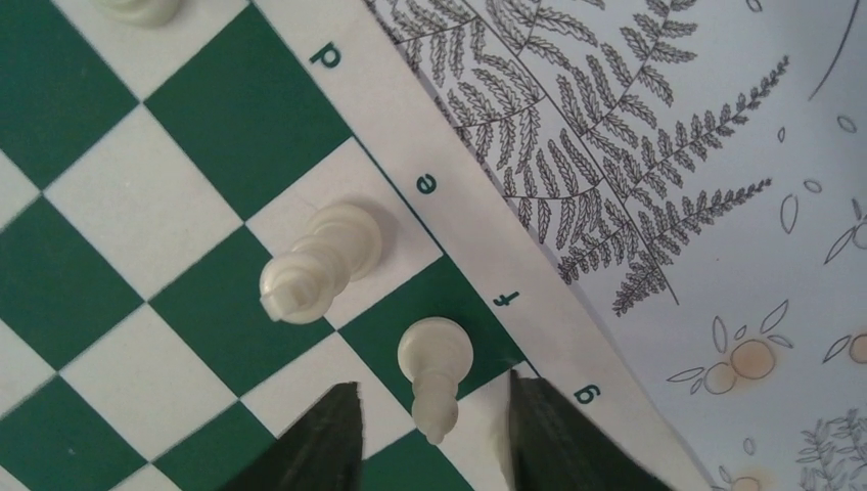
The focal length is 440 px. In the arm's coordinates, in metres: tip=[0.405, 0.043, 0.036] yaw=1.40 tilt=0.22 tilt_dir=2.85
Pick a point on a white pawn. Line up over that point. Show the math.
White pawn: pixel (435, 348)
Where the gripper would land: (444, 405)
Offset right in the image ~ -0.002 m
Offset up in the image ~ 0.007 m
Image right, in the arm's axes = (cos(yaw), sin(yaw)) = (cos(1.40), sin(1.40)) = (0.170, 0.985)
Image up, in the arm's axes = (-sin(yaw), cos(yaw)) = (-0.985, 0.170)
Move = offset right * image right + offset up * image up = -0.002 * (0.170, 0.985) + 0.007 * (-0.985, 0.170) = (-0.007, -0.001) m
Goal = tip + move = (0.405, 0.043) + (-0.007, -0.001) = (0.398, 0.042) m
Length of the move = sqrt((-0.007)**2 + (-0.001)**2) = 0.007 m
Already lined up (within 0.02 m)? 0.007 < 0.02, so yes
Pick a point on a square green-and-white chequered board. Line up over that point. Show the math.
Square green-and-white chequered board: pixel (179, 143)
Where the gripper would land: (444, 405)
Offset right in the image ~ -0.065 m
Offset up in the image ~ 0.058 m
Image right, in the arm's axes = (cos(yaw), sin(yaw)) = (cos(1.40), sin(1.40)) = (0.170, 0.985)
Image up, in the arm's axes = (-sin(yaw), cos(yaw)) = (-0.985, 0.170)
Move = offset right * image right + offset up * image up = -0.065 * (0.170, 0.985) + 0.058 * (-0.985, 0.170) = (-0.068, -0.054) m
Goal = tip + move = (0.405, 0.043) + (-0.068, -0.054) = (0.337, -0.011) m
Length of the move = sqrt((-0.068)**2 + (-0.054)**2) = 0.087 m
Already lined up (within 0.02 m)? 0.087 >= 0.02, so no
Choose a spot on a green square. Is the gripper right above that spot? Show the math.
Green square: pixel (242, 107)
Where the gripper would land: (444, 405)
Offset right in the image ~ -0.048 m
Offset up in the image ~ 0.066 m
Image right, in the arm's axes = (cos(yaw), sin(yaw)) = (cos(1.40), sin(1.40)) = (0.170, 0.985)
Image up, in the arm's axes = (-sin(yaw), cos(yaw)) = (-0.985, 0.170)
Move = offset right * image right + offset up * image up = -0.048 * (0.170, 0.985) + 0.066 * (-0.985, 0.170) = (-0.073, -0.036) m
Goal = tip + move = (0.405, 0.043) + (-0.073, -0.036) = (0.332, 0.007) m
Length of the move = sqrt((-0.073)**2 + (-0.036)**2) = 0.081 m
Lined up (within 0.02 m)? 0.081 >= 0.02, so no
